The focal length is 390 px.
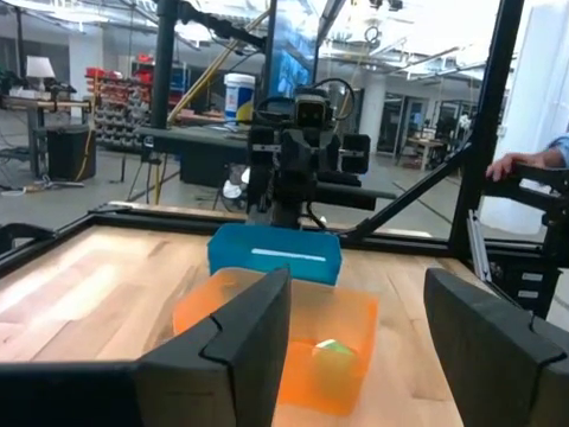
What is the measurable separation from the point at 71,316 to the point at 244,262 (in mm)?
196

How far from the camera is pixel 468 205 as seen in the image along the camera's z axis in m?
0.723

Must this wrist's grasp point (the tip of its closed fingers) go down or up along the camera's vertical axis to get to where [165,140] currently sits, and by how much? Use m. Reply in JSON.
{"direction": "up", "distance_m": 0.206}

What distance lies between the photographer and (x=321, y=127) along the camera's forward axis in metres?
0.535

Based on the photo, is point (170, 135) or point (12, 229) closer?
point (12, 229)

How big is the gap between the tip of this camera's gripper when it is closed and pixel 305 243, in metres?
0.418

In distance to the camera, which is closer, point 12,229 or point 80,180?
point 12,229

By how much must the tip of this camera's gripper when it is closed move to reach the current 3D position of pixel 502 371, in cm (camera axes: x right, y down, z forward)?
(1.7, 0.8, -4.4)

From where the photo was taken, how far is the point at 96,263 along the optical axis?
1.822 ft

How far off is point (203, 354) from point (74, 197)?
3296 mm

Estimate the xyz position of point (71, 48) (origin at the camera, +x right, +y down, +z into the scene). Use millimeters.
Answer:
(-2041, -1597, 3923)

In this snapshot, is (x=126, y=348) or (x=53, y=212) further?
(x=53, y=212)

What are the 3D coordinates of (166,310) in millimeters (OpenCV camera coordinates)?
(-138, 114, 468)

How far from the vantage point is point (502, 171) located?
0.710 metres

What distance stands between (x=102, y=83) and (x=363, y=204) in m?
3.748

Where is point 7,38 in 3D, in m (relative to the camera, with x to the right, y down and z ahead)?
(-2.459, -1.563, 3.695)

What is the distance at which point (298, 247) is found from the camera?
525 mm

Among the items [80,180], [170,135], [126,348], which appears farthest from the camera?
[80,180]

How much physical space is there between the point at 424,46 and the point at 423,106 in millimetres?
608

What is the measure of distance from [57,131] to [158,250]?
3166 mm

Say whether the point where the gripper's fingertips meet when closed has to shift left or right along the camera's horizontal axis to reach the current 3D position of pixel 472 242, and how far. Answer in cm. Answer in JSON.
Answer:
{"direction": "right", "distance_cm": 32.3}

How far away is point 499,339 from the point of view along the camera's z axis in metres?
0.064

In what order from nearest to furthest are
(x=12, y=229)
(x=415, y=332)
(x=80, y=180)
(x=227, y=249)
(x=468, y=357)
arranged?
(x=468, y=357)
(x=415, y=332)
(x=227, y=249)
(x=12, y=229)
(x=80, y=180)

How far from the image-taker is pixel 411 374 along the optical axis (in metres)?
0.381

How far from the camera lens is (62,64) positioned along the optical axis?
12.897 ft

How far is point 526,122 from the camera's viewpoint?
2832 mm

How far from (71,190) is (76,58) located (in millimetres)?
1618
